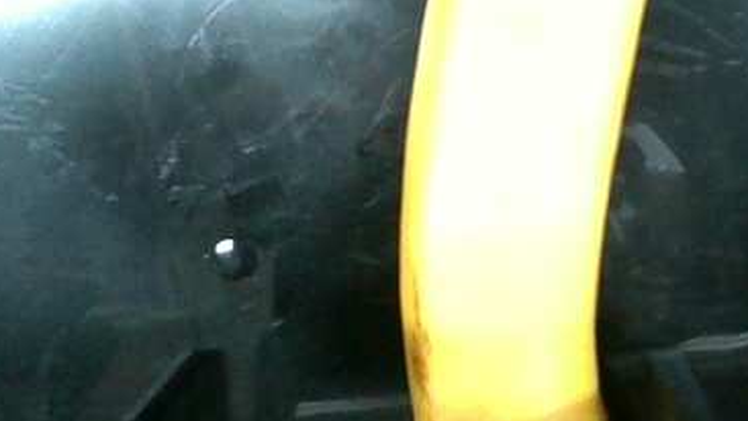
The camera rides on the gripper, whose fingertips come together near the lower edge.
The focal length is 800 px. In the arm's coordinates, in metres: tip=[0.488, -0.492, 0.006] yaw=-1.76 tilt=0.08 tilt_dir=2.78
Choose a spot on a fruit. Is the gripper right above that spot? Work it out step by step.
Fruit: pixel (428, 413)
Where the gripper would land: (435, 402)
Offset right in the picture ≈ 0.002 m
Offset up in the picture ≈ 0.017 m
Picture right, in the arm's axes = (cos(yaw), sin(yaw)) = (cos(-1.76), sin(-1.76)) = (-0.188, -0.982)
Picture up, in the arm's axes = (-sin(yaw), cos(yaw)) = (0.982, -0.188)
Move = offset right · picture right + offset up · picture up = 0.002 · (-0.188, -0.982) + 0.017 · (0.982, -0.188) = (0.016, -0.005) m
Goal = tip + move = (0.488, -0.492) + (0.016, -0.005) = (0.504, -0.497) m
Distance to move = √(0.016² + (-0.005)²) = 0.017 m
Lined up (within 0.02 m)? 0.017 < 0.02, so yes
